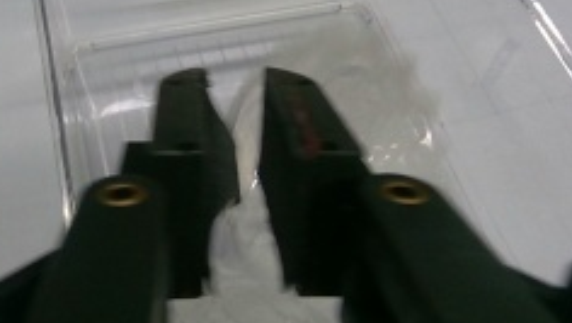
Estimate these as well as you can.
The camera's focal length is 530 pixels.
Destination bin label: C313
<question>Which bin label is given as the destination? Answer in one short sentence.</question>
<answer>The destination bin label is C313.</answer>
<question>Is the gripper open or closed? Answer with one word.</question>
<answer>Open</answer>
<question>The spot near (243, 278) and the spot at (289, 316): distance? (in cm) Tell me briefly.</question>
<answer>Looks like 2.1 centimeters.</answer>
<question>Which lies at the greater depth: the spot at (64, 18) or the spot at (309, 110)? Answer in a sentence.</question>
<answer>It's the spot at (64, 18).</answer>
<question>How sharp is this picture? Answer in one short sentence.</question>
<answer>The picture is blurry, with soft edges on the gripper and the things around it.</answer>
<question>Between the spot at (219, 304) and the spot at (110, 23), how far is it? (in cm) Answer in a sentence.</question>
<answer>The distance is about 14.0 centimeters.</answer>
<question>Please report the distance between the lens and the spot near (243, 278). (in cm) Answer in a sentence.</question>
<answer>It's about 19.1 centimeters away.</answer>
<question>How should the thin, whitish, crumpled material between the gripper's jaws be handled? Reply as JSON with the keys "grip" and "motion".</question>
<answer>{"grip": "light", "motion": "lift slowly so it does not tear or snag"}</answer>
